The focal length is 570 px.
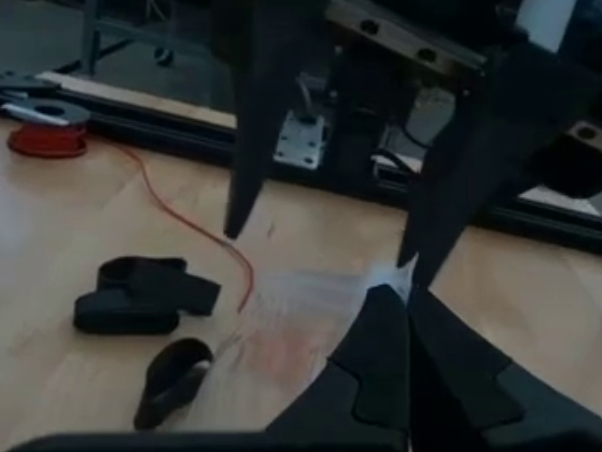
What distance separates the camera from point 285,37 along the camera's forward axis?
15.1 centimetres

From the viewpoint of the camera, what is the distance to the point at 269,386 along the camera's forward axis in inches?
12.43

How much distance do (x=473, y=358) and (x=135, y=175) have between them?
48.3cm

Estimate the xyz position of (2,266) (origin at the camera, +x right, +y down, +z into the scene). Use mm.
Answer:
(-183, 25, 365)

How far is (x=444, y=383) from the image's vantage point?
0.070 metres

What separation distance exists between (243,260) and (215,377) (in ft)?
0.422

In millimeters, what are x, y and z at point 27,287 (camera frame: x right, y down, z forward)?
(-162, 36, 351)

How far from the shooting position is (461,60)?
175 millimetres

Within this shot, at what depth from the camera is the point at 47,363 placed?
300 millimetres

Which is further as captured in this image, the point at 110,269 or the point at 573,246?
the point at 573,246

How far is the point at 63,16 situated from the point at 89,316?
4.564 m

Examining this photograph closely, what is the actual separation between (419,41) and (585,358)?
331 millimetres

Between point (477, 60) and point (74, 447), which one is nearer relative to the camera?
point (74, 447)

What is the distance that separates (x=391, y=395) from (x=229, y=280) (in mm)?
344

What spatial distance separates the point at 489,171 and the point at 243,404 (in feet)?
0.656

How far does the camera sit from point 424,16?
17.4 centimetres

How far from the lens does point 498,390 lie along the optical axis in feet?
0.212

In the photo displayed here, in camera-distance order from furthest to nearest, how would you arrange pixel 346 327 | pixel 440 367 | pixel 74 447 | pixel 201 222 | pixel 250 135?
1. pixel 201 222
2. pixel 346 327
3. pixel 250 135
4. pixel 440 367
5. pixel 74 447

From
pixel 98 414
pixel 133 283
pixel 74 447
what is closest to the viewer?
pixel 74 447

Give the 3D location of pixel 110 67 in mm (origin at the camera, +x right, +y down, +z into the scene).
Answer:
(-1070, -901, 3282)

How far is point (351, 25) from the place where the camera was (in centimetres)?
18.0

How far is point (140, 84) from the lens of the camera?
3104 mm

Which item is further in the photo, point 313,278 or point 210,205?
point 210,205
